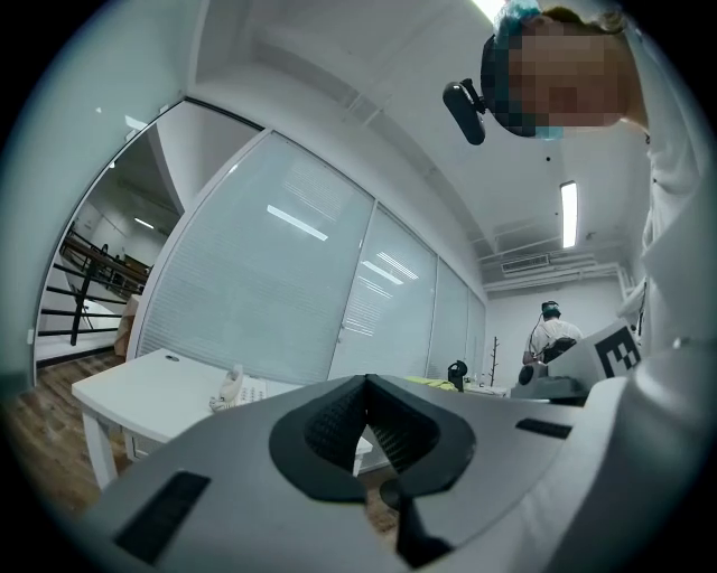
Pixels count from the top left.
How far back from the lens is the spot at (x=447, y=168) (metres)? Around 1.75 m
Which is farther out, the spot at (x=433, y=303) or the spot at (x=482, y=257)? The spot at (x=482, y=257)
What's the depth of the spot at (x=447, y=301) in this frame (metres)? Around 1.93 m
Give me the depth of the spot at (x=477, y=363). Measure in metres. Around 2.43 m
